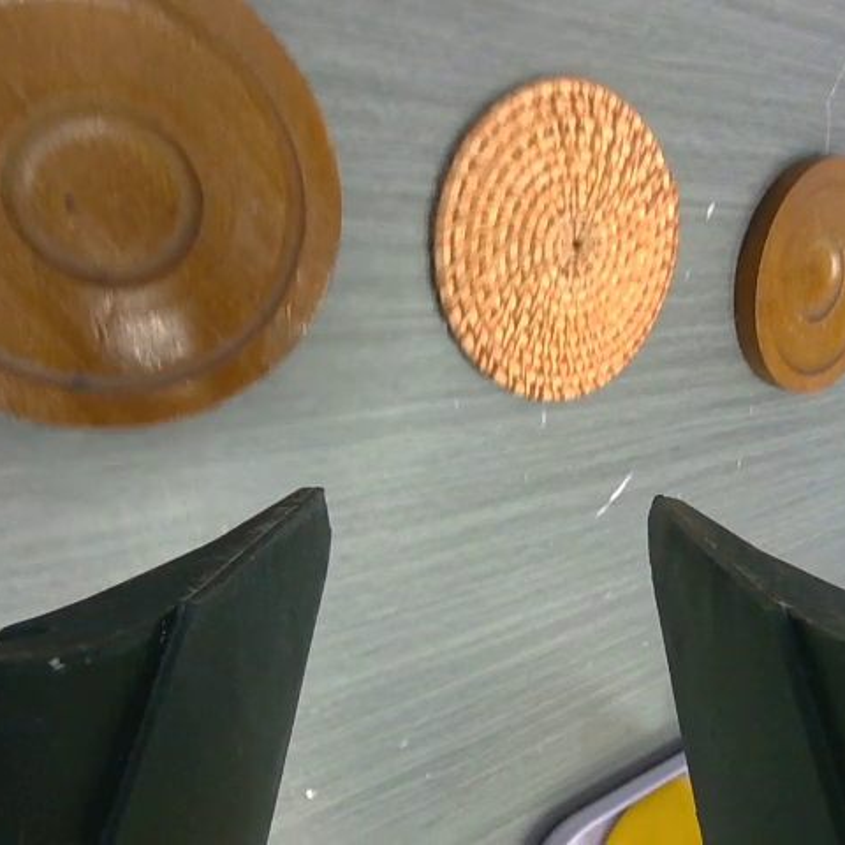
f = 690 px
What's the sideways correction so the jaws line up with the woven coaster at (557, 229)?
Answer: Probably 0.022 m to the right.
Distance of the lilac tray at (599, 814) from the gripper fingertips?
Answer: approx 0.240 m
how far is the woven coaster at (557, 229) in front of gripper along the direction its pointing
Answer: About 0.116 m along the axis.
